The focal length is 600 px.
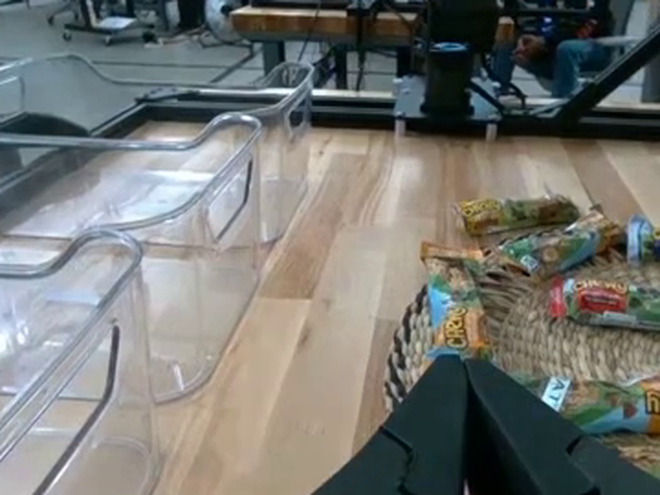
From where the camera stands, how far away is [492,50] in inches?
28.01

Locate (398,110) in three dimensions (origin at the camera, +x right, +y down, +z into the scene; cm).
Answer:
(8.4, -16.2, 71.5)

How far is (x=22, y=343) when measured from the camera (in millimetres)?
366

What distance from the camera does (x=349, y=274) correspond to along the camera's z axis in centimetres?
42.4

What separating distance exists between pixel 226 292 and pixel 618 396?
0.231m

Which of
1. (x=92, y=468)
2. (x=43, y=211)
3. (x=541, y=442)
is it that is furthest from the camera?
(x=43, y=211)

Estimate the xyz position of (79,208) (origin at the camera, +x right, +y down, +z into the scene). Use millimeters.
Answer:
(-215, -33, 556)

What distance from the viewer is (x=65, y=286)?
30.6 centimetres

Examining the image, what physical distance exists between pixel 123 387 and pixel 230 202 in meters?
0.136

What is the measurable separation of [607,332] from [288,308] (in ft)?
0.655

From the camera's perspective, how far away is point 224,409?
0.307 m

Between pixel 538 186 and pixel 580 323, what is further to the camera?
pixel 538 186

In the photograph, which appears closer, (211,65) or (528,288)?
(528,288)

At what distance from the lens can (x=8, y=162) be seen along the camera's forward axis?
0.554 meters

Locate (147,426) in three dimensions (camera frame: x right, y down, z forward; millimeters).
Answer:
(-84, 84, 286)

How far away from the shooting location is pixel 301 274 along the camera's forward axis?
0.426 m

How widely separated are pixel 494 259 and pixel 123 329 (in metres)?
0.245

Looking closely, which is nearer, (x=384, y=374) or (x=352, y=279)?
(x=384, y=374)

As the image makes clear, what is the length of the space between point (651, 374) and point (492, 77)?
508 mm

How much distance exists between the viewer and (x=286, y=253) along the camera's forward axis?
0.455 metres

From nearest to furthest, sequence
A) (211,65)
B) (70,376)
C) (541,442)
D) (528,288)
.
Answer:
(541,442), (70,376), (528,288), (211,65)

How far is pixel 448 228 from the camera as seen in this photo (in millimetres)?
486

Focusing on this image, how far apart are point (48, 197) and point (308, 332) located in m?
0.340
